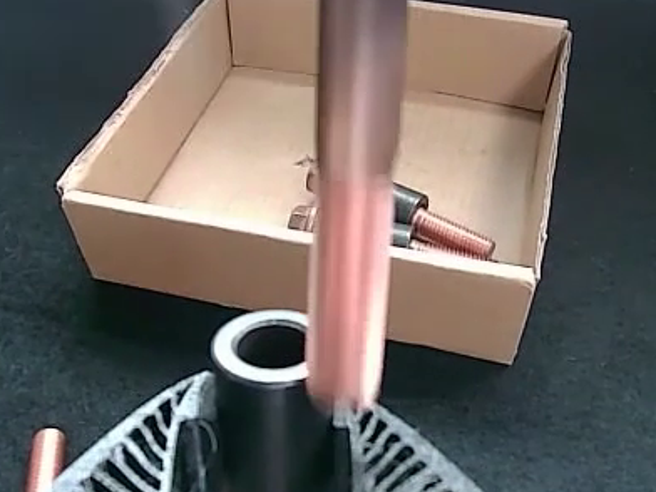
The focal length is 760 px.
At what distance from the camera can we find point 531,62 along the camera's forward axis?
30.9cm

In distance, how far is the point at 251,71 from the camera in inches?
13.56

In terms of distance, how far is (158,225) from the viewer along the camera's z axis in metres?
0.234

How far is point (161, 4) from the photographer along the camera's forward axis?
0.401m

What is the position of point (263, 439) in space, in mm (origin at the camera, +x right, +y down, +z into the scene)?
(-10, 29, 114)

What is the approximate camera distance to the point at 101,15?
0.394 m

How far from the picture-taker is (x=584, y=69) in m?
0.354

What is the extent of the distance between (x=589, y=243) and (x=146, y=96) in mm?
168

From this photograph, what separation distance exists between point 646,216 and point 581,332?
0.065 m

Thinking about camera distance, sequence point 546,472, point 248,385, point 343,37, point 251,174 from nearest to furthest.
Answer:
point 343,37 < point 248,385 < point 546,472 < point 251,174

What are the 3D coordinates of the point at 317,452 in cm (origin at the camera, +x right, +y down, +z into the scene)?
(-0.2, 3.2, 11.8)

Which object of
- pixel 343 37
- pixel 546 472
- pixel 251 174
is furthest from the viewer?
pixel 251 174

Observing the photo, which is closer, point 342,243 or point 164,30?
point 342,243

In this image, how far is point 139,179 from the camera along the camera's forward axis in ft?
0.923

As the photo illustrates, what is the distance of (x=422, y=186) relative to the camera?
29.5 centimetres

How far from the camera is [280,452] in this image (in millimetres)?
115

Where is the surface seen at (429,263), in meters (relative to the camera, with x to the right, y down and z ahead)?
(0.029, 0.005, 0.216)

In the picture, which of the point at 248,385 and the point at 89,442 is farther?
the point at 89,442

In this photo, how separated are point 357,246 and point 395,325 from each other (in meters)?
0.161

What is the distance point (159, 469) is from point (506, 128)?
9.63 inches

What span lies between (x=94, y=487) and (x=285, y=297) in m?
0.146

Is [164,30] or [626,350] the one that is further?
[164,30]

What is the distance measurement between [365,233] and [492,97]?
260 millimetres
